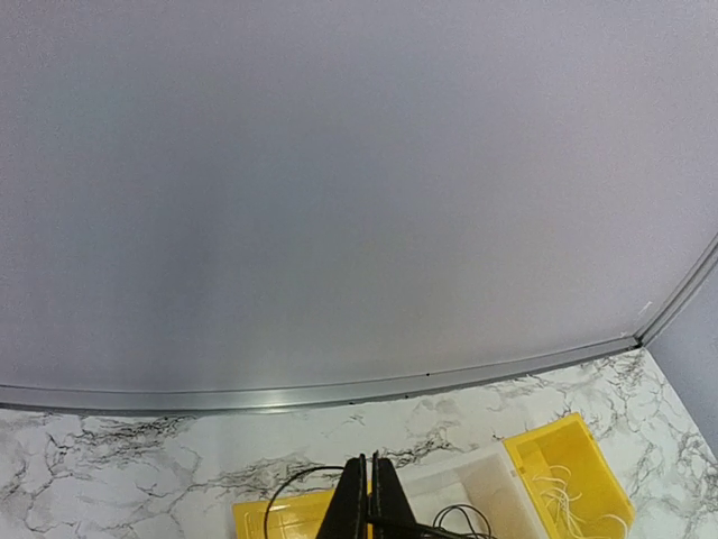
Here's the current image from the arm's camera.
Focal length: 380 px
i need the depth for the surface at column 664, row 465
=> 16.1 inches
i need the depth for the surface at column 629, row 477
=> 15.2 inches
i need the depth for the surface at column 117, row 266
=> 9.4 inches
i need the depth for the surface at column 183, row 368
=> 13.3 inches
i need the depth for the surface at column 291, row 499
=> 9.5 inches
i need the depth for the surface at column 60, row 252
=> 8.4 inches
